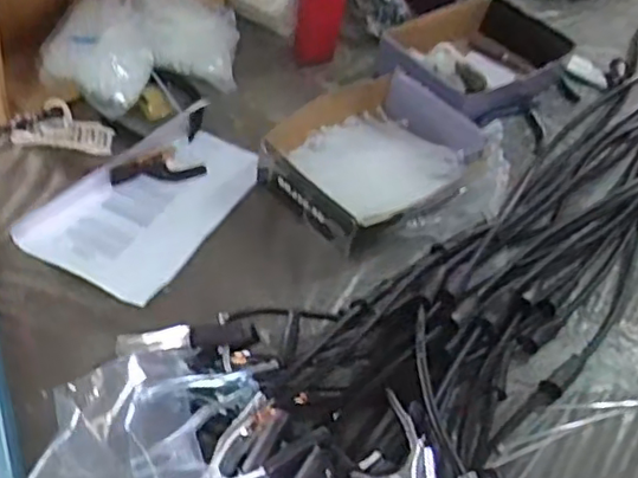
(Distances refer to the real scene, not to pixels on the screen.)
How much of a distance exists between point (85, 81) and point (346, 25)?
409mm

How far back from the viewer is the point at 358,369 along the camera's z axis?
735 mm

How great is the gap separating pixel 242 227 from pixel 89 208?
0.599 ft

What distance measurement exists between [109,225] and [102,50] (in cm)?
25.2

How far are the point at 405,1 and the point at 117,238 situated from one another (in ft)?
2.071

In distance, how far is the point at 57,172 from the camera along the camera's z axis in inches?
34.65

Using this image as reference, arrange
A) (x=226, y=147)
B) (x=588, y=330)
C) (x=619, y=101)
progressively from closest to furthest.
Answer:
(x=588, y=330) < (x=226, y=147) < (x=619, y=101)

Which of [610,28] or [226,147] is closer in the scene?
[226,147]

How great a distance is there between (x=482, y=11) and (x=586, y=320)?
22.16 inches

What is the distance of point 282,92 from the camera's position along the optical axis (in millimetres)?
1106

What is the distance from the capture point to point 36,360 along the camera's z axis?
2.261 ft

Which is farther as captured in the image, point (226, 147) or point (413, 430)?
point (226, 147)

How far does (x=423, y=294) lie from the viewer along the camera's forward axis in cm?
74.7

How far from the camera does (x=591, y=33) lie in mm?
1226

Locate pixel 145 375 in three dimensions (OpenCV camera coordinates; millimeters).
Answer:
(-158, 124, 636)

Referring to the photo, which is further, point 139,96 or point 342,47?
point 342,47

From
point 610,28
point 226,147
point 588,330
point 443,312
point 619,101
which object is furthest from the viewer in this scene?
point 610,28

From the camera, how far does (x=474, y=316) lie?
76.5 cm

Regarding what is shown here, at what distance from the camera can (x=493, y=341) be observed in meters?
0.770

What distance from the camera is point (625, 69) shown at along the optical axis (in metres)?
1.185

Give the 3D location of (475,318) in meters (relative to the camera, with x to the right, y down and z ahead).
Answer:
(0.159, 0.084, 0.765)

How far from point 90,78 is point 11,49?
0.543 ft

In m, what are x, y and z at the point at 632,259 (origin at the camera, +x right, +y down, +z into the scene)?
(0.368, 0.027, 0.907)
